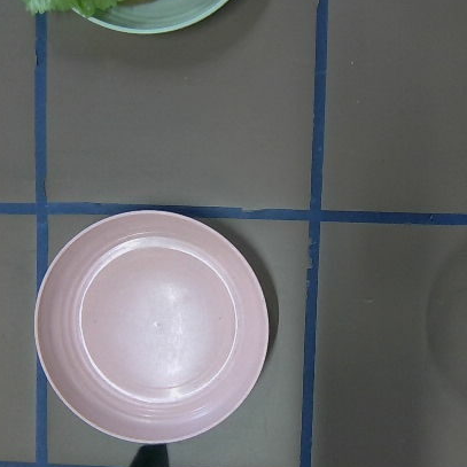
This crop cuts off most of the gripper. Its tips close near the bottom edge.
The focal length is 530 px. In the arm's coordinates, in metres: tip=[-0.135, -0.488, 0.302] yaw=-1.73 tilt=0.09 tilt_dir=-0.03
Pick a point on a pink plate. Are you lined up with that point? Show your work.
Pink plate: pixel (152, 318)
Spot straight below the gripper: (307, 316)
Error right in the picture ≈ -0.141 m
Error up in the picture ≈ 0.001 m
Picture right, in the arm's axes = (cos(yaw), sin(yaw)) = (cos(-1.73), sin(-1.73)) = (-0.159, -0.987)
Picture up, in the arm's axes = (-sin(yaw), cos(yaw)) = (0.987, -0.159)
Move = error right · picture right + error up · picture up = -0.141 · (-0.159, -0.987) + 0.001 · (0.987, -0.159) = (0.023, 0.139) m
New position = tip + move = (-0.135, -0.488) + (0.023, 0.139) = (-0.112, -0.349) m
Distance to move = √(0.023² + 0.139²) = 0.141 m
Lined up (within 0.02 m)? 0.141 ≥ 0.02, so no
